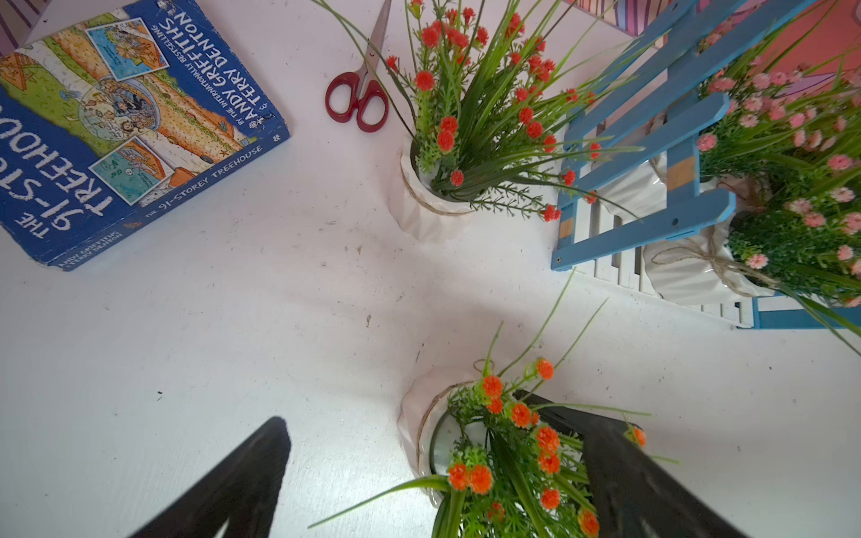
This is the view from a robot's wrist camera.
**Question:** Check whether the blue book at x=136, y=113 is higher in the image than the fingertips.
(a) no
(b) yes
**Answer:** (b) yes

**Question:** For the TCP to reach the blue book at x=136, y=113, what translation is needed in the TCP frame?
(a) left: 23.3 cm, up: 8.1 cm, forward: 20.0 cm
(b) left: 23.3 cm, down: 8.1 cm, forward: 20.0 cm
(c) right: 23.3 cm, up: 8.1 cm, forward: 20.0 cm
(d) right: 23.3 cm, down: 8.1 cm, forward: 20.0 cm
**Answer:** (a) left: 23.3 cm, up: 8.1 cm, forward: 20.0 cm

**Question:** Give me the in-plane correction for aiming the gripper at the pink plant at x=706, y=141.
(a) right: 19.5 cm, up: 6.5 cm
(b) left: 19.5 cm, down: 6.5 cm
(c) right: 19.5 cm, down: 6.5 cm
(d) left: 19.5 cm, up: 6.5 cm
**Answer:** (a) right: 19.5 cm, up: 6.5 cm

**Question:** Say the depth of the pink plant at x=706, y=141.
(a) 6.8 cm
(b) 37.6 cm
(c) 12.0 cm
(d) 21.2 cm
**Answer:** (d) 21.2 cm

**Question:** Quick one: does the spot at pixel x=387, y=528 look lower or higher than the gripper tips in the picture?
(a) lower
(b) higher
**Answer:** (a) lower

